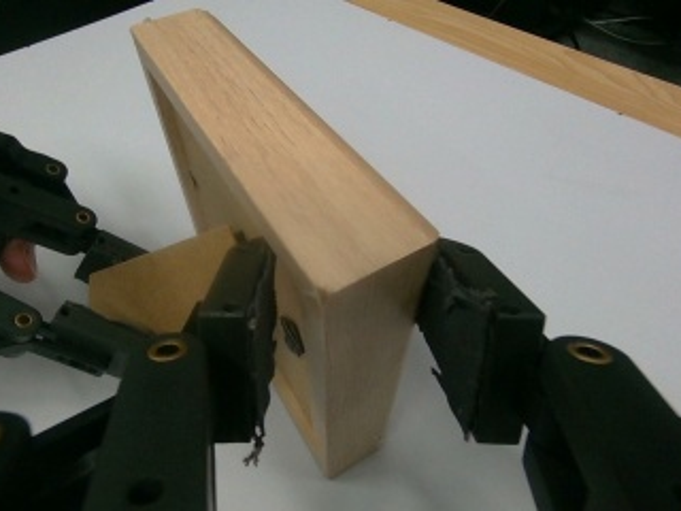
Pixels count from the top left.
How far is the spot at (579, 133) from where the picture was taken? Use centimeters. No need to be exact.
about 30 cm
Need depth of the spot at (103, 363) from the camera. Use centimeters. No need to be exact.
about 15 cm
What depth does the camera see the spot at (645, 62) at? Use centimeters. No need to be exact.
about 152 cm
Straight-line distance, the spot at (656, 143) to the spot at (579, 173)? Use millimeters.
about 59 mm
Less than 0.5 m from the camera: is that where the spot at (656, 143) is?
yes
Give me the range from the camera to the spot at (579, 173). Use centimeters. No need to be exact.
about 27 cm
